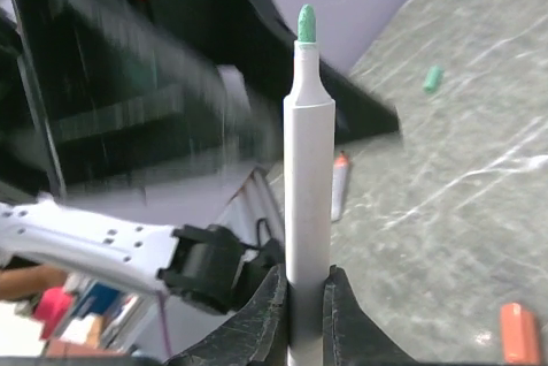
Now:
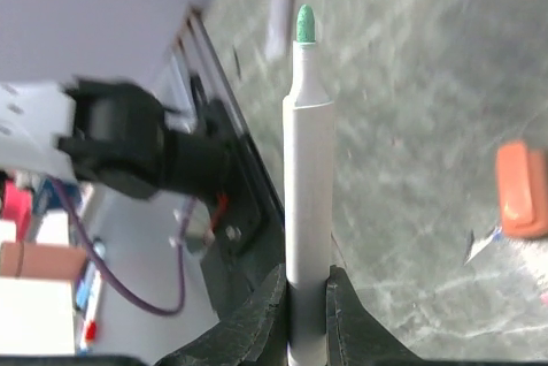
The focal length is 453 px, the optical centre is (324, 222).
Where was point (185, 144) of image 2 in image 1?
[253, 274]
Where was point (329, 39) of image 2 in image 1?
[376, 212]
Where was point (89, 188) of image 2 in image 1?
[133, 298]
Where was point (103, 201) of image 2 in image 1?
[147, 313]
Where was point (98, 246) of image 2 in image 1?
[136, 352]
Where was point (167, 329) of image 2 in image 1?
out of view
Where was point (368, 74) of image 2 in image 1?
[406, 240]
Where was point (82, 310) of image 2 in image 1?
out of view
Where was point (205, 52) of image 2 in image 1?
[266, 201]
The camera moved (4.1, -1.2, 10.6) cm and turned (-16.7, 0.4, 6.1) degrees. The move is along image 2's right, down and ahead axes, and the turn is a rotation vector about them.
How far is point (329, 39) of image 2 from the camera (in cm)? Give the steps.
Match in image 1: (376, 212)
Lens distortion: small
Corrected for the turn = (376, 212) rotated by (16.7, -0.4, -6.1) degrees = (367, 70)
Shift in x = 367 − 329 = 38 px
Pixels from centre = 367 − 324 = 43 px
Depth = (focal length × move right − pixels from centre × move ahead) ÷ shift = (453 × 4.1 − 43 × 10.6) ÷ 38 = (1857.3 − 455.8) ÷ 38 = 1401.5 ÷ 38 = 36.9 cm
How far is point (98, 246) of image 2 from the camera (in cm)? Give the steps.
Match in image 1: (136, 352)
Lens distortion: small
Corrected for the turn = (136, 352) rotated by (16.7, -0.4, -6.1) degrees = (148, 235)
Shift in x = 148 − 98 = 50 px
Pixels from centre = 148 − 324 = -176 px
Depth = (focal length × move right − pixels from centre × move ahead) ÷ shift = (453 × 4.1 − (-176) × 10.6) ÷ 50 = (1857.3 − (-1865.6)) ÷ 50 = 3722.9 ÷ 50 = 74.5 cm
